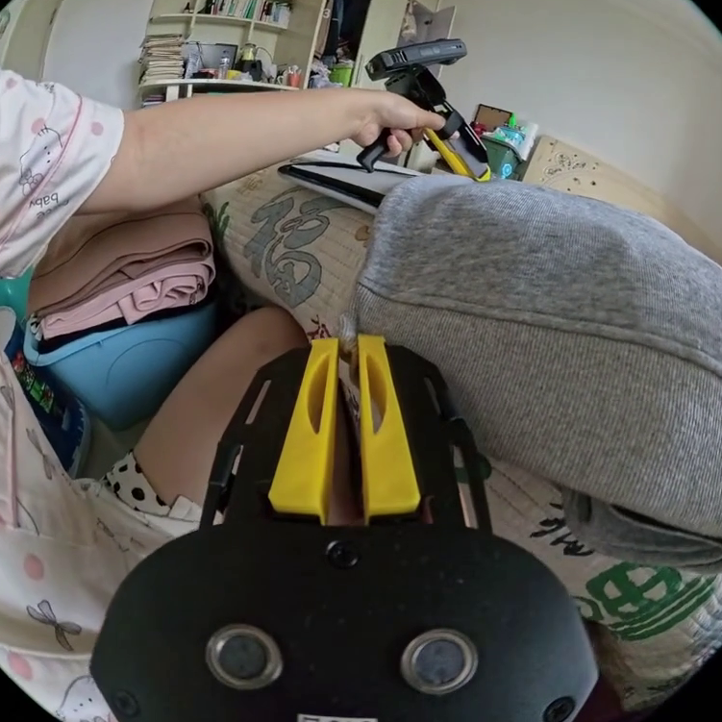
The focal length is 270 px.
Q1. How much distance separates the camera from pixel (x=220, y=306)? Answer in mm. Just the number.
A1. 509

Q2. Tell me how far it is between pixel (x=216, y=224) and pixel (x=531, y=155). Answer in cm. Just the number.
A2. 295.4

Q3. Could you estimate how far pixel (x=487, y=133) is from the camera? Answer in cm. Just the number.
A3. 178.4

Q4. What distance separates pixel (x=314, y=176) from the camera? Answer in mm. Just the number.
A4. 281

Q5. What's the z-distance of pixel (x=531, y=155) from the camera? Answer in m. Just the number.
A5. 1.871

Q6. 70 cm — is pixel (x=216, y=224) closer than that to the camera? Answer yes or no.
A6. yes

